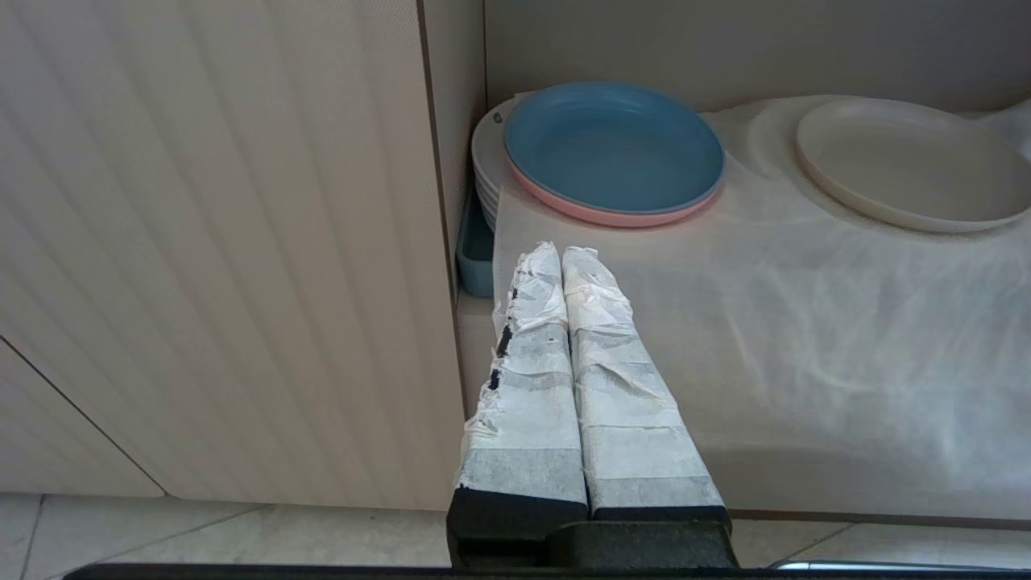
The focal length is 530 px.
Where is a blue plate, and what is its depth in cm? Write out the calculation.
Position in the image: (621, 151)
Edge pixels: (506, 127), (724, 168)
Apparent size = √((724 − 506)² + (168 − 127)²) = 222 px
Physical size ≈ 18.8 cm
Depth = focal length × physical size ÷ apparent size = 530 × 18.8 ÷ 222 = 44.9 cm
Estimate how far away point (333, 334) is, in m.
0.413
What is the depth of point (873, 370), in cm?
44.1
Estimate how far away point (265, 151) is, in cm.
30.1
